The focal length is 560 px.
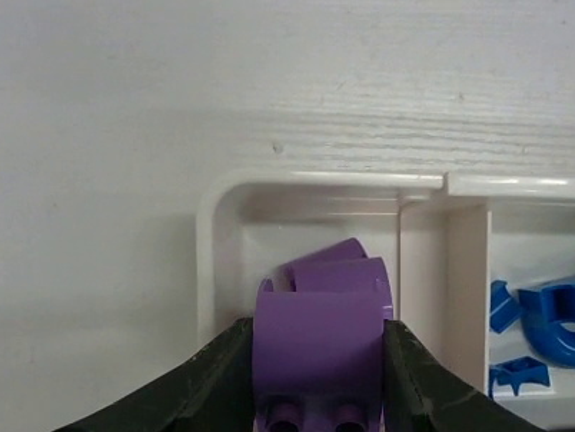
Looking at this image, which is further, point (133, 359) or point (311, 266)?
point (133, 359)

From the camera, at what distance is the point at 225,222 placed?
179mm

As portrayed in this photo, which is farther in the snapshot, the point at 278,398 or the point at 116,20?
the point at 116,20

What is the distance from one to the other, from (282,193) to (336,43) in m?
0.084

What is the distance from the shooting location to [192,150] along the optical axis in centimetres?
22.8

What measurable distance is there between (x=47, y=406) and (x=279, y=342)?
0.437ft

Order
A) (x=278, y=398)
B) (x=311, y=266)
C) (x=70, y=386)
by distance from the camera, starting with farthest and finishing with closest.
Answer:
1. (x=70, y=386)
2. (x=311, y=266)
3. (x=278, y=398)

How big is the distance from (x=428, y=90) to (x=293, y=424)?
153 millimetres

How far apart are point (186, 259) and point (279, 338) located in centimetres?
10.0

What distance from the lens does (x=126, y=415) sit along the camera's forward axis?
0.277ft

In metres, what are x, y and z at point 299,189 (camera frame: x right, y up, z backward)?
(0.004, 0.008, -0.175)

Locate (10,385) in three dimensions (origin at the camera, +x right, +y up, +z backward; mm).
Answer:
(-105, -65, -220)

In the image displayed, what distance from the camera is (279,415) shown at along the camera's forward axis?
0.132 m

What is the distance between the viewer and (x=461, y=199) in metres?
0.178

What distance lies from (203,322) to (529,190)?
0.355 ft

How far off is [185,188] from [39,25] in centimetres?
8.0

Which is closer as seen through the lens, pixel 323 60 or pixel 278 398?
pixel 278 398

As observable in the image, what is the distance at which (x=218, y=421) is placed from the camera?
0.095 metres

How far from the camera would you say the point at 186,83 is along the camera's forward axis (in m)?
0.229

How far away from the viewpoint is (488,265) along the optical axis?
188 millimetres

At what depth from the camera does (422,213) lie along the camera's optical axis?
22.3 centimetres

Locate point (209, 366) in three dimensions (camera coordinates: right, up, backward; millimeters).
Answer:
(-15, -29, -106)

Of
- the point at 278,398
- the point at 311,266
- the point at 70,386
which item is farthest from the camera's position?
the point at 70,386
